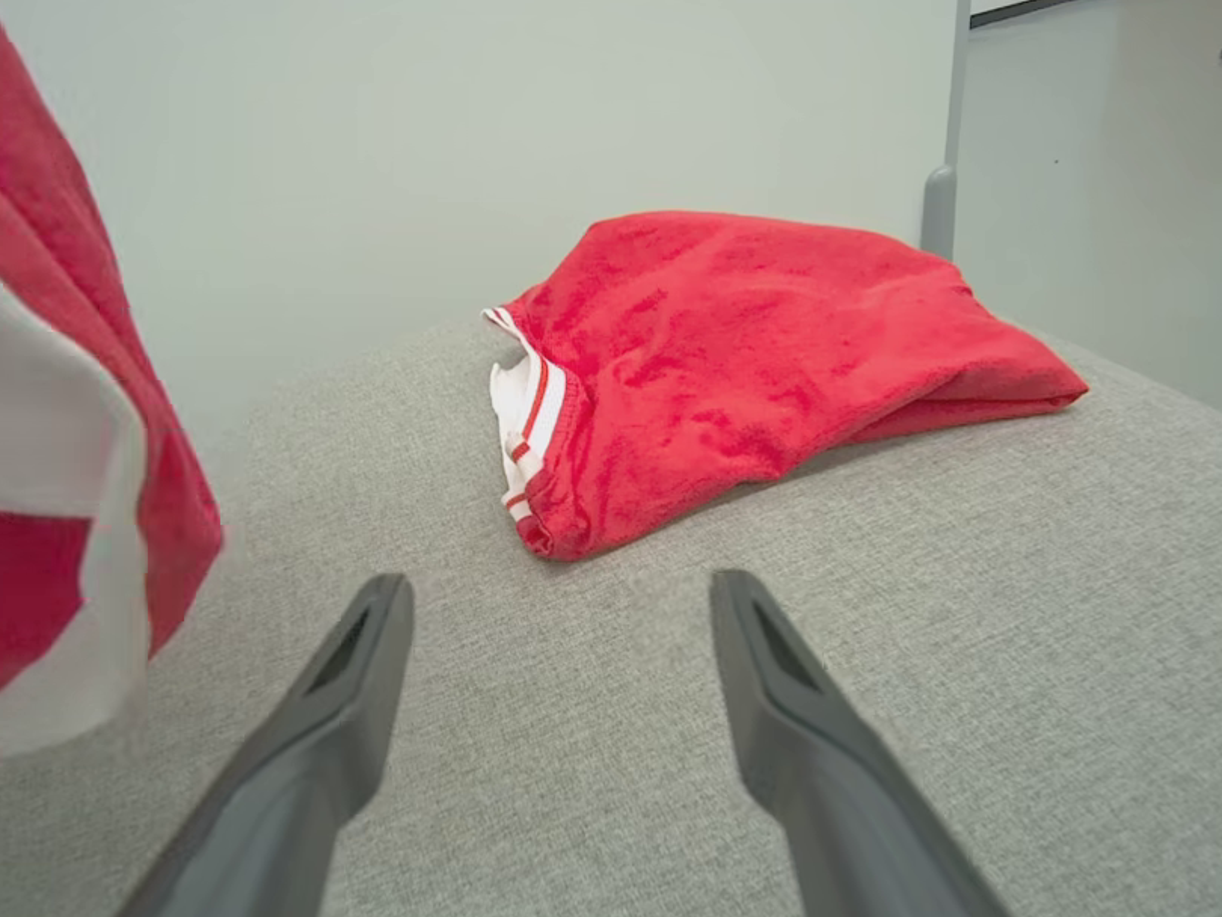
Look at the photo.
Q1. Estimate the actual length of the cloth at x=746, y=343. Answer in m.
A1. 0.212 m

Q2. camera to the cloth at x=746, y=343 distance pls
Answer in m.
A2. 0.302 m

